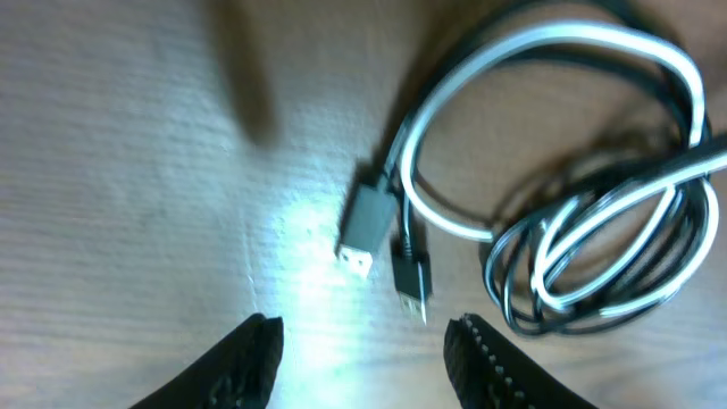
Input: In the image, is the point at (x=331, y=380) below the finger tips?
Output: Yes.
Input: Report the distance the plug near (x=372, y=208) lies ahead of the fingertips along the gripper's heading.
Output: 4.9 cm forward.
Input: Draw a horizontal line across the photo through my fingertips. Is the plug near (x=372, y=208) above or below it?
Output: The plug near (x=372, y=208) appears above the fingertips in the photo.
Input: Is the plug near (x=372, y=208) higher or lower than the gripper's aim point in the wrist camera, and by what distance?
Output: I'd say 1.2 cm up.
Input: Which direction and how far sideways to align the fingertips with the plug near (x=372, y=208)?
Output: Best guess: 0.3 cm right.
